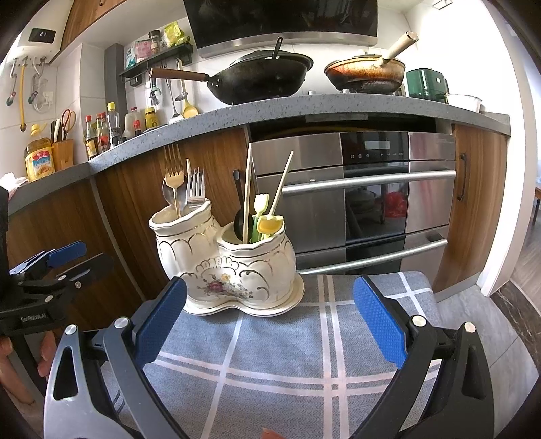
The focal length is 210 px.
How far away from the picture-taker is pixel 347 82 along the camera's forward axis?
566 millimetres

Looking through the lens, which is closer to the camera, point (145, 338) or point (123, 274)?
point (145, 338)

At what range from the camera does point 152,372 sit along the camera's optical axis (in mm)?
180

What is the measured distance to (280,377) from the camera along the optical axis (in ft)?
0.573

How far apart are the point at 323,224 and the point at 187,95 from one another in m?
0.907

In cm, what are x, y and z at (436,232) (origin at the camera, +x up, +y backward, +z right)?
(-3.5, -49.9, 53.1)

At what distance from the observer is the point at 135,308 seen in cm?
56.4

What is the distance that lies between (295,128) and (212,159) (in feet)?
0.713

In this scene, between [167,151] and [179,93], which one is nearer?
[167,151]

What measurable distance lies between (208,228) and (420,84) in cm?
114.2

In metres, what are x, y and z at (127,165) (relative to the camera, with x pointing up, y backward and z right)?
(0.145, -0.438, -0.364)

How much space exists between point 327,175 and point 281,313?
32.6 cm

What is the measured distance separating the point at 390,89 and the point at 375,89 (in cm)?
6.5

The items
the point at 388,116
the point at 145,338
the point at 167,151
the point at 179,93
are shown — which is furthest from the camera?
the point at 179,93

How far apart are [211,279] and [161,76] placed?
0.549m

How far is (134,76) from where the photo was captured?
74.1 centimetres

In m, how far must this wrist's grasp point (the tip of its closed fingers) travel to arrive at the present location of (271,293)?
0.111

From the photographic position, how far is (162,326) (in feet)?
0.262

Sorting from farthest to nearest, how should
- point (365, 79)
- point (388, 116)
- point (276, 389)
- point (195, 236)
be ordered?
point (365, 79), point (388, 116), point (195, 236), point (276, 389)

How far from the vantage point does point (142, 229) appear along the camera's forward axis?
20.11 inches

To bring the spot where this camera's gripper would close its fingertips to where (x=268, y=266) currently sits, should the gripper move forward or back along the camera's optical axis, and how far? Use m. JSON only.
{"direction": "forward", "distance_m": 0.089}

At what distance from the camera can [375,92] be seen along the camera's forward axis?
0.559m

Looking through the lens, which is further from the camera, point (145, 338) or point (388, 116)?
point (388, 116)

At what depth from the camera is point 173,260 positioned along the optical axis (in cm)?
22.1

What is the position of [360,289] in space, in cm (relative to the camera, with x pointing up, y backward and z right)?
(-3.8, -10.3, 5.2)

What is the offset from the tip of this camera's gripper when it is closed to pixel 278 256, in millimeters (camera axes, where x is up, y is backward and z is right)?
(-2, -95, 10)

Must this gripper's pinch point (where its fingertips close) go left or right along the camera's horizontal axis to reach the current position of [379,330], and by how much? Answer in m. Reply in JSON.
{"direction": "right", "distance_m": 0.049}
